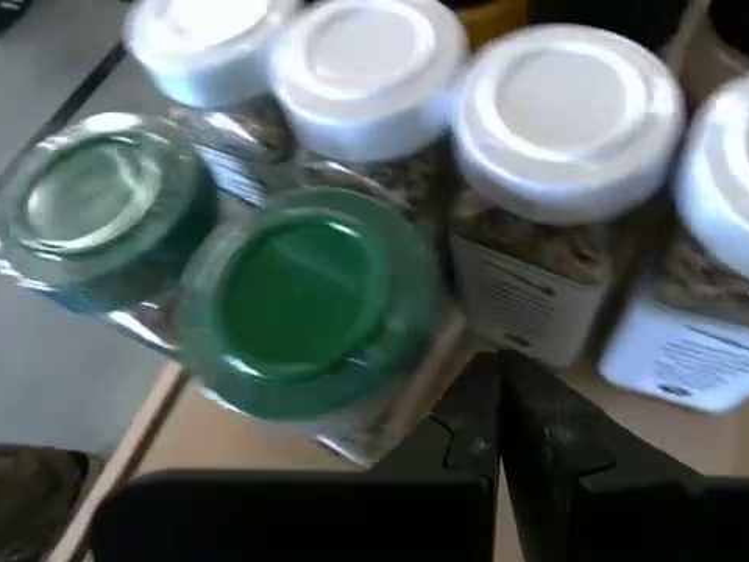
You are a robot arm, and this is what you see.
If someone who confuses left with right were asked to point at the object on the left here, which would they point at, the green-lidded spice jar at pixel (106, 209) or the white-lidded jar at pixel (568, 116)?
the white-lidded jar

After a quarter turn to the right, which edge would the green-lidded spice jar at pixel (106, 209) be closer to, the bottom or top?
top

